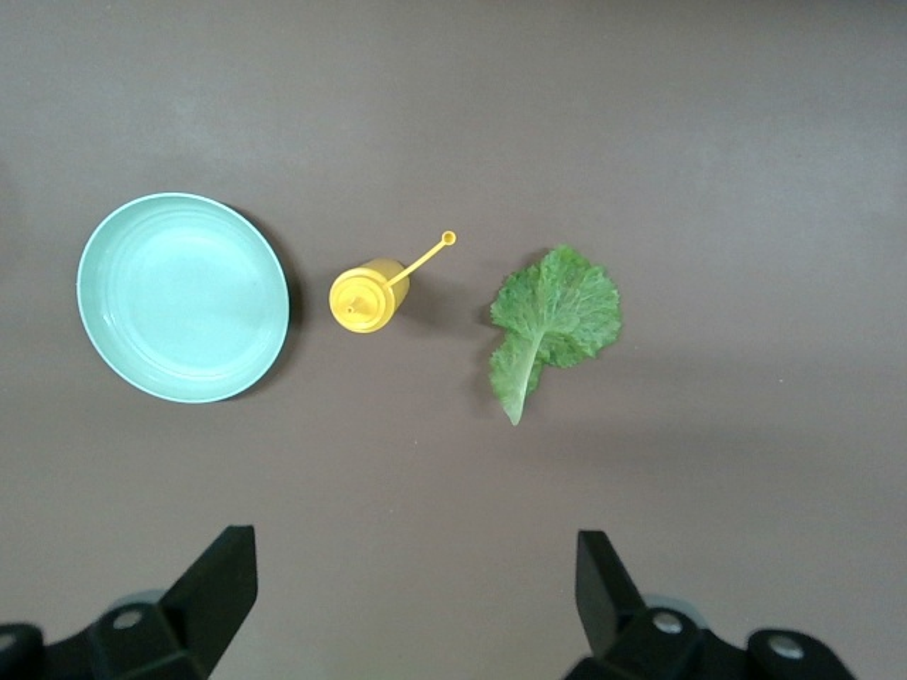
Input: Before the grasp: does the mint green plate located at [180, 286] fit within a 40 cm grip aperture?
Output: Yep.
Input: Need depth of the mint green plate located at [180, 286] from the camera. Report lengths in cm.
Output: Approx. 53.0 cm.
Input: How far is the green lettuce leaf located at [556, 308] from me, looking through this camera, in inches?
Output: Approx. 20.5 in.
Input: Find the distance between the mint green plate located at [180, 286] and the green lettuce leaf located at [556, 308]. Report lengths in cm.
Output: Approx. 36.3 cm.
